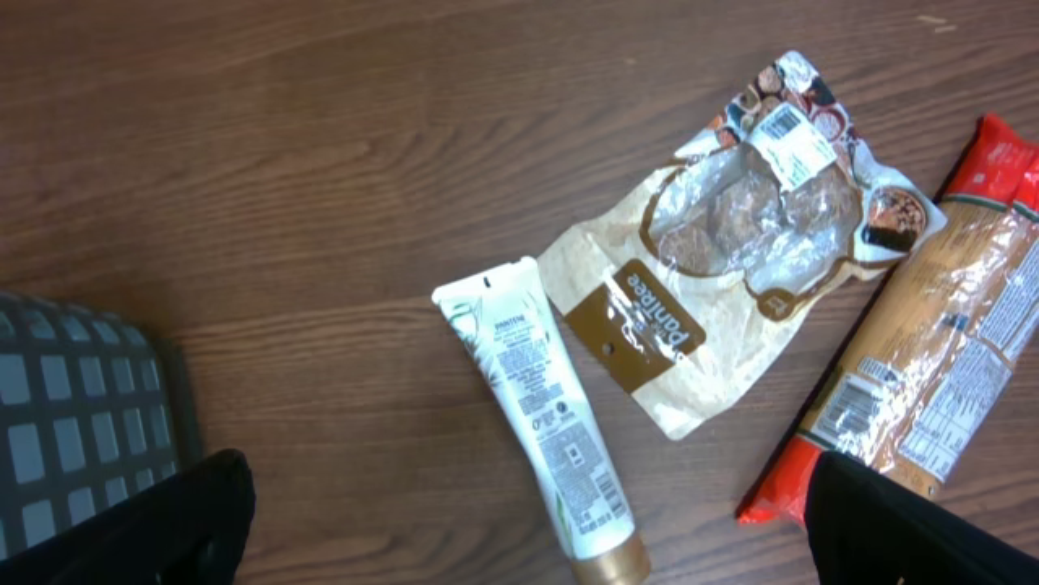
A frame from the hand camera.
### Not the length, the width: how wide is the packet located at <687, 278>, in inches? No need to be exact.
I'd say 5 in.

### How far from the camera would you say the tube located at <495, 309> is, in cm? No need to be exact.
34 cm from the camera.

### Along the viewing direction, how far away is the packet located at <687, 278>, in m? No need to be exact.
The camera is 0.33 m from the packet located at <687, 278>.

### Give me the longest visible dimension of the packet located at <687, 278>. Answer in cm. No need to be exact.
It measures roughly 22 cm.

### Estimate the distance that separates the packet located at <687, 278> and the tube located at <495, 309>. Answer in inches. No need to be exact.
Best guess: 5 in.

